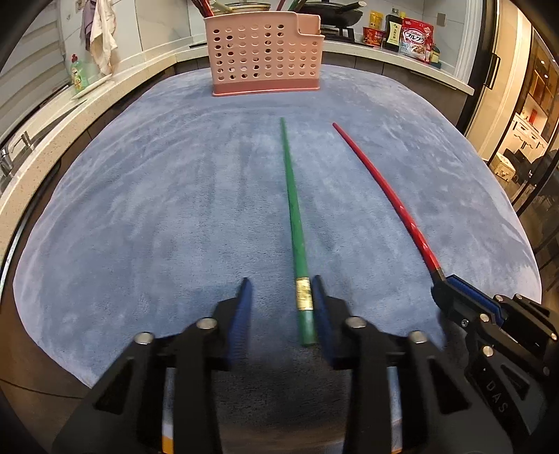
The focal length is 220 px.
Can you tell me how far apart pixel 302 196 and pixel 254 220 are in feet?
0.138

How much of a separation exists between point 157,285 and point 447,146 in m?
0.389

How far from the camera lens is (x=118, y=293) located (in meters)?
0.114

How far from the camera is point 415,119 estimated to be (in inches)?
10.97

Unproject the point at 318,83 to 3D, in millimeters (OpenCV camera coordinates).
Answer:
(67, -251, 311)

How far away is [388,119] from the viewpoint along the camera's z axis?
26.2cm

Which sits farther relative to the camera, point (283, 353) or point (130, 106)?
point (130, 106)

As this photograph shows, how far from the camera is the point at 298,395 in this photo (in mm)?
87

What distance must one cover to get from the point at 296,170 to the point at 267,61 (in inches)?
8.77

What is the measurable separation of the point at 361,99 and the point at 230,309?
1.218ft

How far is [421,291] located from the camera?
0.395 ft

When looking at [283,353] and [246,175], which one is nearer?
[283,353]

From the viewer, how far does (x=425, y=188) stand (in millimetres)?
179

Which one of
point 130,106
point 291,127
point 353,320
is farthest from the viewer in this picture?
point 130,106

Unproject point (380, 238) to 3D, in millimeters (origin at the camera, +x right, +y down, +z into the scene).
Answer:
(73, 8, 145)

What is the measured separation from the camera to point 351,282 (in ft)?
0.414

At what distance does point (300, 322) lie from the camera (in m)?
0.110

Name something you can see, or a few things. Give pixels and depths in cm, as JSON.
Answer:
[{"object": "green chopstick", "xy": [292, 210], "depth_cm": 15.6}, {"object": "pink perforated plastic utensil basket", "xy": [266, 56], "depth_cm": 25.2}]
